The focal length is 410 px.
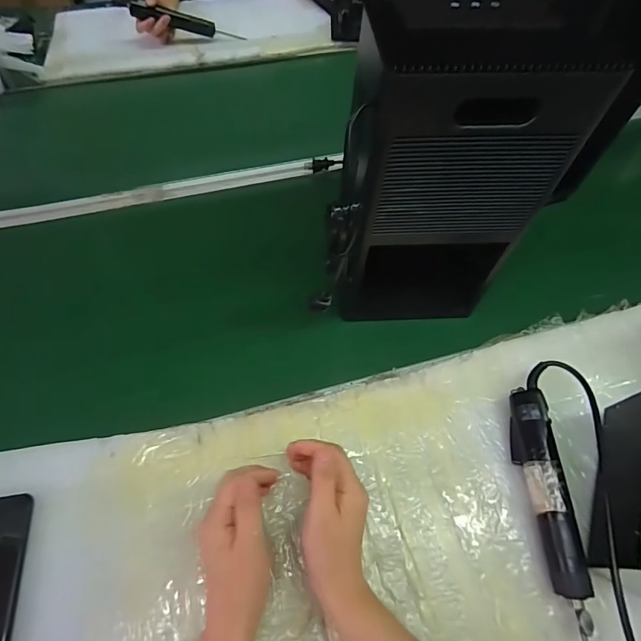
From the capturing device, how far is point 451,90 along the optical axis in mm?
313

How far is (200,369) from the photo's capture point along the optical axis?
2.635ft

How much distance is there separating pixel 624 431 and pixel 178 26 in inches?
46.46

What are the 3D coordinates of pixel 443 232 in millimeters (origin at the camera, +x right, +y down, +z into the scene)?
(138, -100, 463)

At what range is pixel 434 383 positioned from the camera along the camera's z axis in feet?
1.71

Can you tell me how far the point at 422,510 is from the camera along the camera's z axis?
1.472ft

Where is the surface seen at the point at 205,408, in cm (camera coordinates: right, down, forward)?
(-22.9, 17.1, 79.9)

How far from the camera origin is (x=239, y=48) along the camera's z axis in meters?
0.95

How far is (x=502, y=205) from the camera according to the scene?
42.8 cm

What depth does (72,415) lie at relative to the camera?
25.51 inches

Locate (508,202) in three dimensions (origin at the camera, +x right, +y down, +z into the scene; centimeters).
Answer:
(19.3, -12.3, 42.4)

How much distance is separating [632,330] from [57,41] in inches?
53.31

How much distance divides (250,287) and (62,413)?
1.288 feet

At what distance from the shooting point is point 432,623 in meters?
0.40

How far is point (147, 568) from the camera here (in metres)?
0.41

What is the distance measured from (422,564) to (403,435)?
12.6 cm

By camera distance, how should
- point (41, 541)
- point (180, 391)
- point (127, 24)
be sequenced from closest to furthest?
point (41, 541), point (180, 391), point (127, 24)

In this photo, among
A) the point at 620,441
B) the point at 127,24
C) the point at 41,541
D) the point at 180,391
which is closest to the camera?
the point at 41,541

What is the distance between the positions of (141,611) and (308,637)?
0.16 m

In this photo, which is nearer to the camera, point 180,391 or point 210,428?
point 210,428

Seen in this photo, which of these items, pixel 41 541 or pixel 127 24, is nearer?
pixel 41 541

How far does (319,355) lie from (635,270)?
580 millimetres
